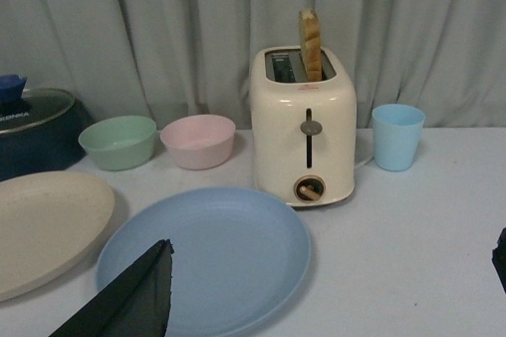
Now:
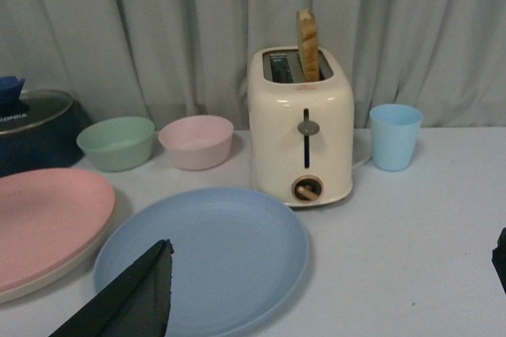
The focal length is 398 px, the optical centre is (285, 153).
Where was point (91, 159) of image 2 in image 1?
[92, 158]
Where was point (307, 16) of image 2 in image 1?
[309, 16]
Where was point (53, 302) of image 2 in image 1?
[54, 301]
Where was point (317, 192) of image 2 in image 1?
[319, 192]
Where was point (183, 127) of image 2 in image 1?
[185, 126]
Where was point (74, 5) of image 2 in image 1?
[76, 4]
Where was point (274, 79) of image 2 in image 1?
[276, 78]
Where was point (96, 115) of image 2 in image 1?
[97, 114]
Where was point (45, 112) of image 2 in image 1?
[46, 110]
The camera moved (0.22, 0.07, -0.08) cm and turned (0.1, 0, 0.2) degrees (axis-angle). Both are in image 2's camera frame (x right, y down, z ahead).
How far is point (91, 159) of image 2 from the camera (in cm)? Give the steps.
In image 1: (92, 158)
Lens distortion: small
With the camera's turn undone = (92, 158) rotated by (-0.1, 0, -0.2) degrees = (92, 159)
Shift in x = 92 − 91 = 1 px, too small to triangulate
Depth by eye ≈ 60.5 cm
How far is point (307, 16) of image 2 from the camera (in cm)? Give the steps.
In image 1: (309, 16)
Lens distortion: small
With the camera's turn undone = (309, 16) rotated by (-0.1, 0, -0.2) degrees = (309, 17)
Shift in x = 309 − 307 = 2 px, too small to triangulate
Depth by eye ≈ 50.5 cm
